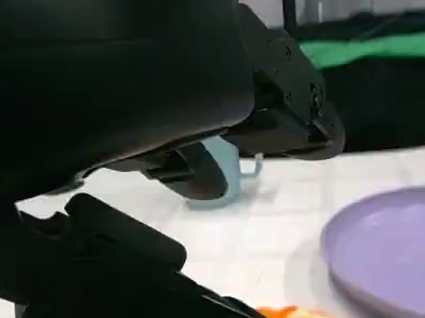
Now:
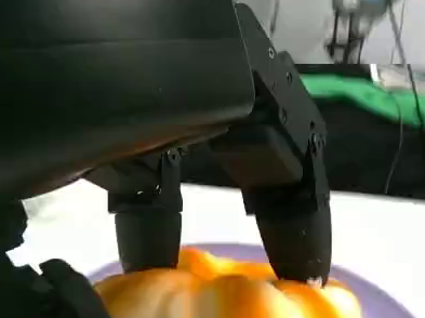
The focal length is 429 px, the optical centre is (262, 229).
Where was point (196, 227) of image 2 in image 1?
[372, 186]
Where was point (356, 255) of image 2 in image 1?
out of view
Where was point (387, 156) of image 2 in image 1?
out of view
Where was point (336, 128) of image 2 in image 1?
out of view
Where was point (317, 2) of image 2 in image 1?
out of view
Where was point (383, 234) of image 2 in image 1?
out of view
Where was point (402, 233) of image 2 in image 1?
out of view
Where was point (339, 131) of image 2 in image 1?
out of view
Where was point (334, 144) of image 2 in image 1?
out of view
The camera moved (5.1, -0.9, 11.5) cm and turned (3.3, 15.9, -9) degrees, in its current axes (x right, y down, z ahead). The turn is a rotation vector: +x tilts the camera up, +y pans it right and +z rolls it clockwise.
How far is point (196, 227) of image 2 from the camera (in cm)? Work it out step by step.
Match in image 1: (372, 186)
Lens distortion: small
With the camera's turn undone = (372, 186) rotated by (-3.3, -15.9, 9) degrees = (254, 220)
Disparity in x = 254 - 196 = 58 px
Pixels from centre = 254 - 262 = -8 px
Depth = (focal length × move right - pixels from centre × move ahead) / disparity = (429 × 5.1 - (-8) × 11.5) / 58 = (2187.9 - (-92)) / 58 = 2279.9 / 58 = 39.3 cm
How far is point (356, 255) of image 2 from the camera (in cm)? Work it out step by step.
Match in image 1: out of view, so can't triangulate
Depth ≈ 37.4 cm
